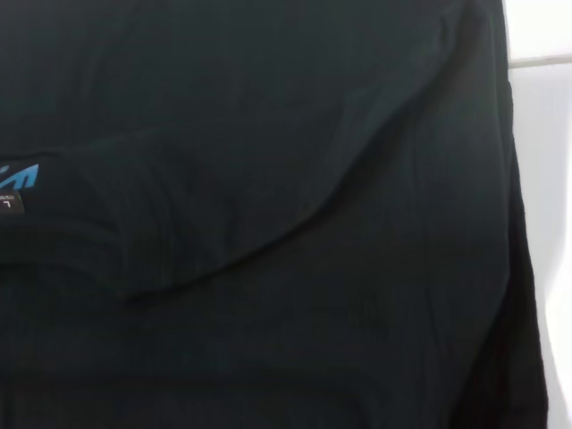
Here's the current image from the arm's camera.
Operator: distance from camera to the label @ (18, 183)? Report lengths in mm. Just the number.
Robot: 347
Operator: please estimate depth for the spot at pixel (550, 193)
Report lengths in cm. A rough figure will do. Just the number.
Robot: 25
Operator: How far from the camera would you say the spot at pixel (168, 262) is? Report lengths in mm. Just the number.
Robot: 281
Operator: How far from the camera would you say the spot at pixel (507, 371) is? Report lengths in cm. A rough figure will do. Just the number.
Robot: 21
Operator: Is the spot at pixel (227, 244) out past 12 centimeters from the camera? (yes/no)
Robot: yes
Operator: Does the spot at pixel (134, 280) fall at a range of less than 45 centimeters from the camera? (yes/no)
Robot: yes
